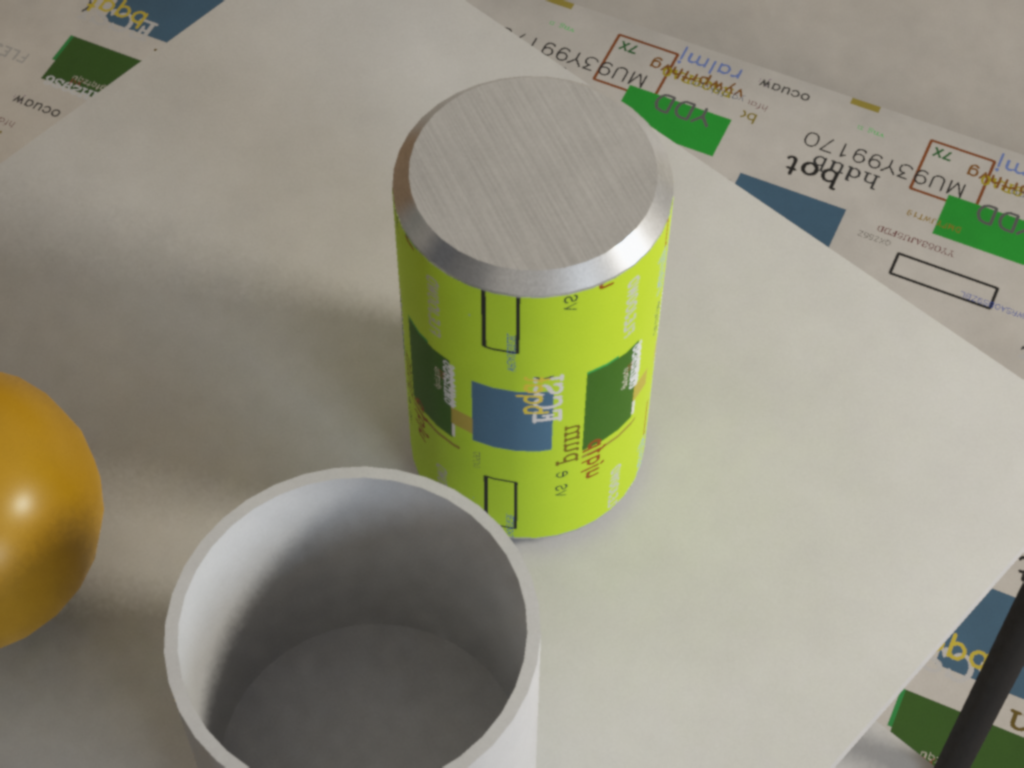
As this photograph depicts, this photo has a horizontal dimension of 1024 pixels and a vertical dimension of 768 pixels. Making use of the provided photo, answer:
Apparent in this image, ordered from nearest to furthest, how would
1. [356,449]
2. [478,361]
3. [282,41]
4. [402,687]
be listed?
[478,361], [402,687], [356,449], [282,41]

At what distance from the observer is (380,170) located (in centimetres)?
61.1

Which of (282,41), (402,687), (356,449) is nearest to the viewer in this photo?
(402,687)

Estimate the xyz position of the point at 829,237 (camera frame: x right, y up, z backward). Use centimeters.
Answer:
(20.1, 9.3, -123.8)

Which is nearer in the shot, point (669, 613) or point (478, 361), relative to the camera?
point (478, 361)

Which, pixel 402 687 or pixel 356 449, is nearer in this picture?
pixel 402 687

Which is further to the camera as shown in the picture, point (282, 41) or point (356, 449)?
point (282, 41)

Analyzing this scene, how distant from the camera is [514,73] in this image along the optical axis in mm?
634

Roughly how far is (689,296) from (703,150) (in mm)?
707

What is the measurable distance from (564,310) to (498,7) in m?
0.933

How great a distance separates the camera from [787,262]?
592mm

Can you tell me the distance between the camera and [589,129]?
46.1 cm

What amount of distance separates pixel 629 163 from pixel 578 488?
0.101 meters

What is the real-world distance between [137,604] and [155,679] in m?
0.023

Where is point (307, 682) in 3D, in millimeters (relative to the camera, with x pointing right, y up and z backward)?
(-54, -78, -511)

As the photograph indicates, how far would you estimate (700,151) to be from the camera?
1.276 m

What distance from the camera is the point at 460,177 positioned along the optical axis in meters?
0.453

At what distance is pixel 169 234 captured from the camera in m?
0.597

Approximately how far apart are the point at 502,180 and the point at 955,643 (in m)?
0.704

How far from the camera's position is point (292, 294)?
0.585 metres

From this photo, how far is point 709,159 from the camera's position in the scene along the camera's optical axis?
4.175 ft

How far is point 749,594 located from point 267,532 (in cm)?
14.1

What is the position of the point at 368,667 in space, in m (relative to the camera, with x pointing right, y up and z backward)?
(-0.038, -0.075, -0.514)
